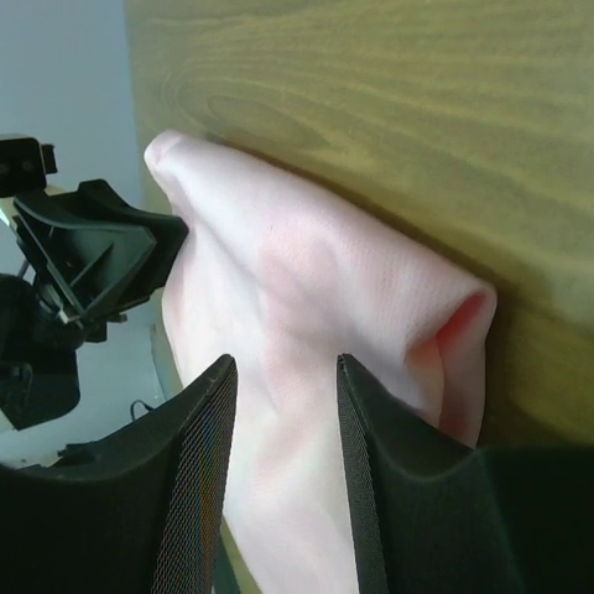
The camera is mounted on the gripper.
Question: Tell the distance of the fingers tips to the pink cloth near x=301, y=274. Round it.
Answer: 3 centimeters

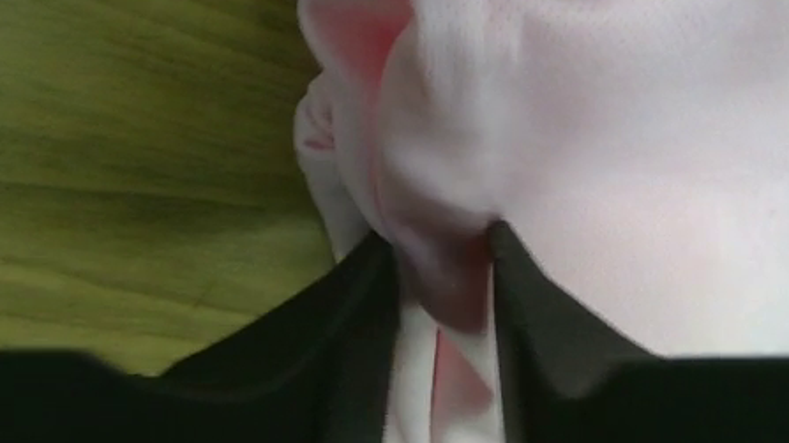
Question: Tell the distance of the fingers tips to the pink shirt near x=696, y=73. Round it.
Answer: 6 centimeters

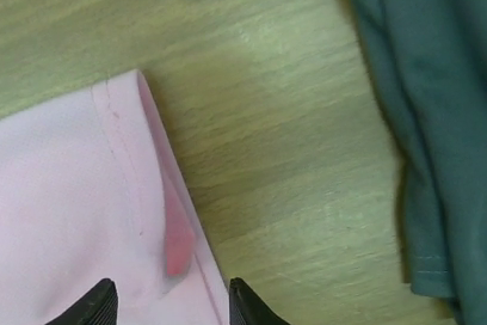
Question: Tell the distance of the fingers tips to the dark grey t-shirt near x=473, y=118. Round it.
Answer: 12 centimeters

